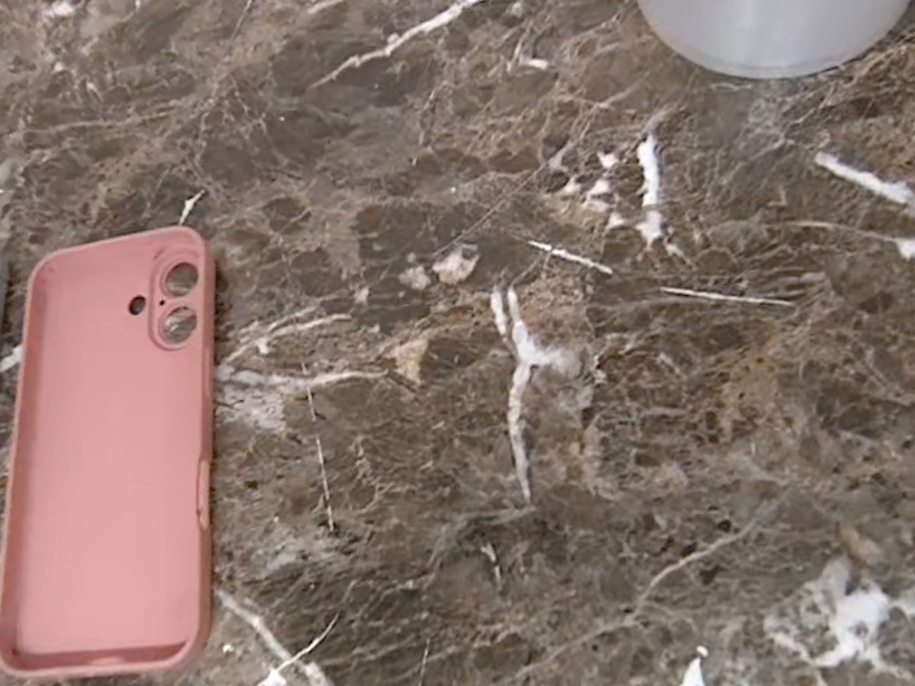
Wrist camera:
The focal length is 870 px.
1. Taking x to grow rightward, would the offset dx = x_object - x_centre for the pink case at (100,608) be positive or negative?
Negative
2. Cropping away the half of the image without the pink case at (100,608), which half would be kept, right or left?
Left
